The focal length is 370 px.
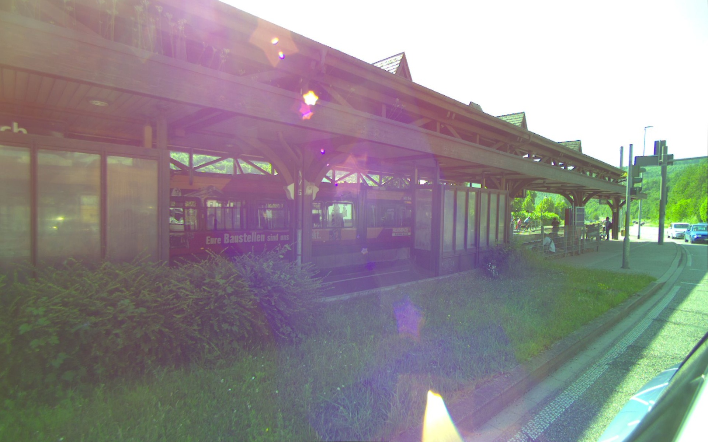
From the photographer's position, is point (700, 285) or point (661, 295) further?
point (700, 285)

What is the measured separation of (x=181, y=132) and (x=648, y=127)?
3781 centimetres

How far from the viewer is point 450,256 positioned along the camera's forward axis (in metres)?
9.10

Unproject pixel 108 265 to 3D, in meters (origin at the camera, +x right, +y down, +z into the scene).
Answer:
(-2.38, 0.46, 3.61)

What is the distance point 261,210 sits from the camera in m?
18.1

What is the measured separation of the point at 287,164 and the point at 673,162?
26.7 metres

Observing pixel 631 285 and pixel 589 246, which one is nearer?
pixel 631 285

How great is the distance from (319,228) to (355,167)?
24.8 ft

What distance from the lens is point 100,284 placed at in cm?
947

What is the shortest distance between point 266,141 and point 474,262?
631 centimetres

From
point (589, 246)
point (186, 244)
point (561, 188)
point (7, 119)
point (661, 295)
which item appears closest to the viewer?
point (7, 119)

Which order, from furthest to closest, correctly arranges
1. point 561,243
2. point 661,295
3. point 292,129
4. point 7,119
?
point 561,243, point 661,295, point 292,129, point 7,119

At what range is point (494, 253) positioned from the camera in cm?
886

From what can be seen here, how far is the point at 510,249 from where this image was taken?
8978 mm

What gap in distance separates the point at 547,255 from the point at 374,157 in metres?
7.67

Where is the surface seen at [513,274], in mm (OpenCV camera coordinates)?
(3915, 1316, 8712)

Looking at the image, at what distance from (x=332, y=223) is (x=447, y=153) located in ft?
35.4

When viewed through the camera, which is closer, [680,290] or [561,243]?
[680,290]

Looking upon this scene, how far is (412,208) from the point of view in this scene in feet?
30.7

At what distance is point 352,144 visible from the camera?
7.50m

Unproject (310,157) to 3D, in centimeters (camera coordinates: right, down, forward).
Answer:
(-81, -118, 762)

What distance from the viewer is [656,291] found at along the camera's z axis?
24.8 ft

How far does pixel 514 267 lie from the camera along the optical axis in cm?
944
